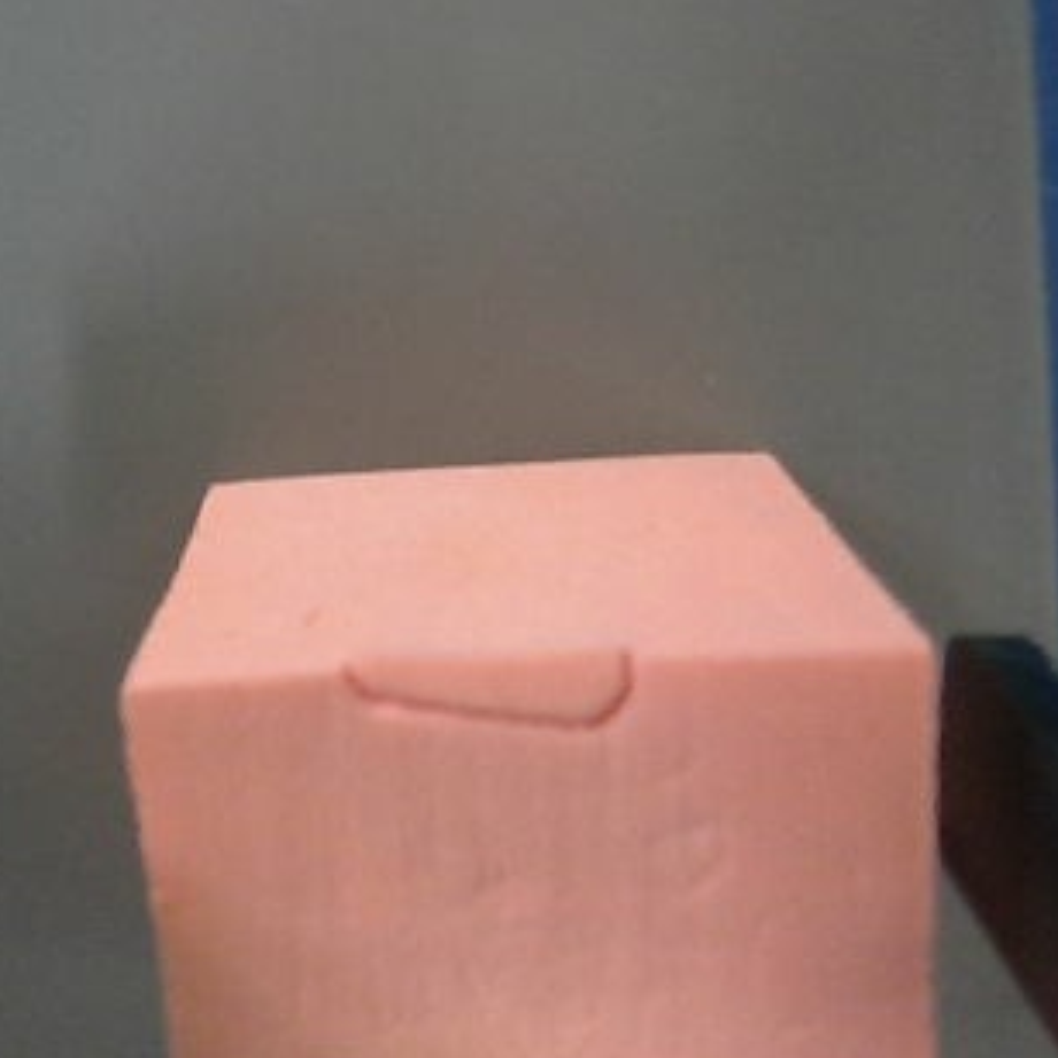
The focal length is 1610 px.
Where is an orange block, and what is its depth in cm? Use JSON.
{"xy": [532, 770], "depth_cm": 11.6}
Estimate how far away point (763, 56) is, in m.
0.167
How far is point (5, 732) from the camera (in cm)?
18.4
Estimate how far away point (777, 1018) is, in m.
0.117
